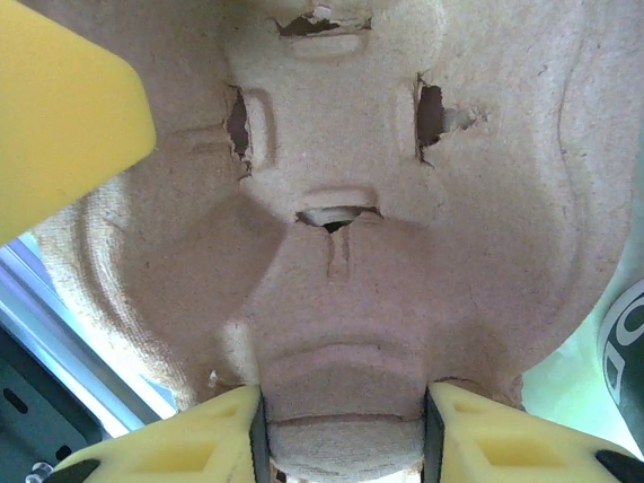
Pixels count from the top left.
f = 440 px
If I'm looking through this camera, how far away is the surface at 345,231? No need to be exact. around 11 cm
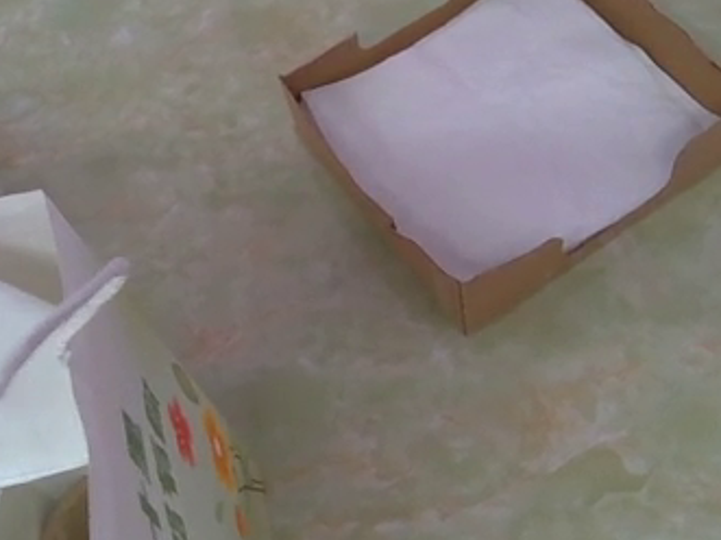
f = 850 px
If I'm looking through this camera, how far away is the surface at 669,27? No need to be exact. around 52 cm
